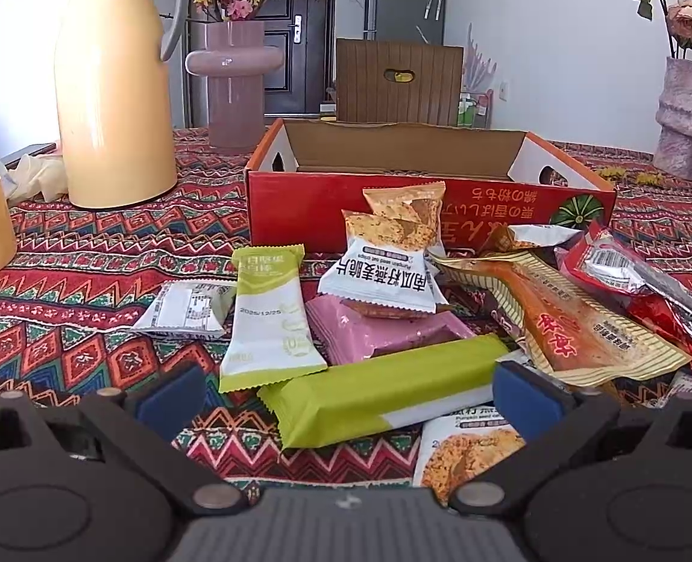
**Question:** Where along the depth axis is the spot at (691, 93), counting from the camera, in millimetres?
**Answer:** 615 millimetres

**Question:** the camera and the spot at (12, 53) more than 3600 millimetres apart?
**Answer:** No

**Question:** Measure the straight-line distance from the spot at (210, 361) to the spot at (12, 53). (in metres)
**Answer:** 3.41 metres

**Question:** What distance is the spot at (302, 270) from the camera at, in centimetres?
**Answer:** 35 centimetres

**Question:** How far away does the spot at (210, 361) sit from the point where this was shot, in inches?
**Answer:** 10 inches

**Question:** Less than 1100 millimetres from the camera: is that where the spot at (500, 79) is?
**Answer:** No

